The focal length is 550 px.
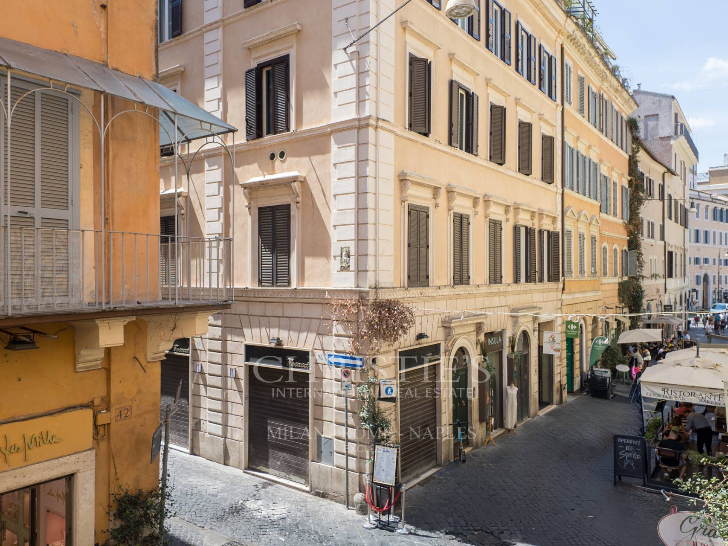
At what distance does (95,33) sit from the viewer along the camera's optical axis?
6.90 meters

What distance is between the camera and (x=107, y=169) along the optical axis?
23.0 ft

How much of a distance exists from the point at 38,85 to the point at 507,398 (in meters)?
14.3

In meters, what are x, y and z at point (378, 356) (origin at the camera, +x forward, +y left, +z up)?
(11.41, -0.30, -1.75)

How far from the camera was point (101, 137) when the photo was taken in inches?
244

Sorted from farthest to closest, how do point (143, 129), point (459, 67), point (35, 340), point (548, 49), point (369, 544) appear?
point (548, 49)
point (459, 67)
point (369, 544)
point (143, 129)
point (35, 340)

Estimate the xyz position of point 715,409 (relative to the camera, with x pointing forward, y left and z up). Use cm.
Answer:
(1467, -958, -371)

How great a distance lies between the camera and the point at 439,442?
1348 cm

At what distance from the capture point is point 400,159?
1215 cm

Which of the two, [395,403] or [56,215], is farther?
[395,403]

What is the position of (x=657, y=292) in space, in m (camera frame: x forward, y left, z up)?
(36.28, -19.75, -1.33)

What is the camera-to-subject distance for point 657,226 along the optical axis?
36715mm

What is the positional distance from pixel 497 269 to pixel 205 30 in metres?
10.4

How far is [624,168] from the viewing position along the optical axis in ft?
100

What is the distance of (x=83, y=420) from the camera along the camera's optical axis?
22.0ft

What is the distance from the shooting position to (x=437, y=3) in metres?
13.4

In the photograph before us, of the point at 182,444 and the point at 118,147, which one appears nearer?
the point at 118,147

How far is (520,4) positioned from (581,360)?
14.9m

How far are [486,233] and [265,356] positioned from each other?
7.06 m

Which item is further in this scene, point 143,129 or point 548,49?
point 548,49

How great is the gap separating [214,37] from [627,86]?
25363mm

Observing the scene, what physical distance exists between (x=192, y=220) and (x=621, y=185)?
24269 mm

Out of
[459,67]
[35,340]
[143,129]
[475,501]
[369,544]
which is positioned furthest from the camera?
[459,67]
